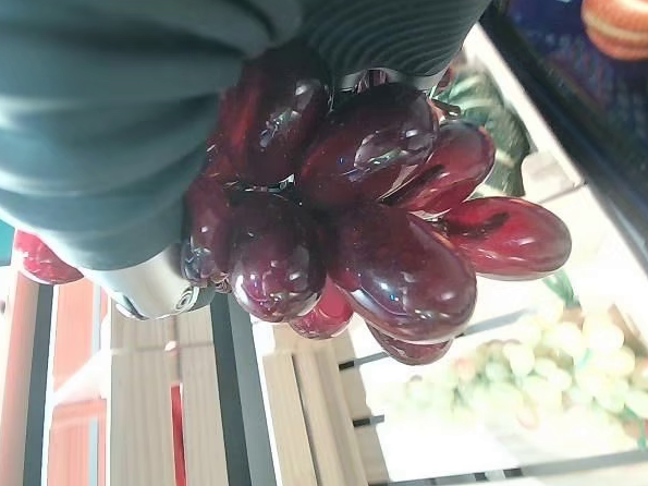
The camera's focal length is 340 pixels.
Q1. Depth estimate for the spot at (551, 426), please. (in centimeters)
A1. The depth is 36 centimeters.

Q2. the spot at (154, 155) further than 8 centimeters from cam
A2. No

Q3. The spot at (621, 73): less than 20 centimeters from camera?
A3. No

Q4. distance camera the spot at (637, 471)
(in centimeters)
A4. Roughly 32 centimeters from the viewpoint.

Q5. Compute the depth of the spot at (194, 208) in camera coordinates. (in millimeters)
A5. The camera is 74 millimeters from the spot at (194, 208).

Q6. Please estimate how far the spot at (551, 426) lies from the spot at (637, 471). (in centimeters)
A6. The distance is about 7 centimeters.

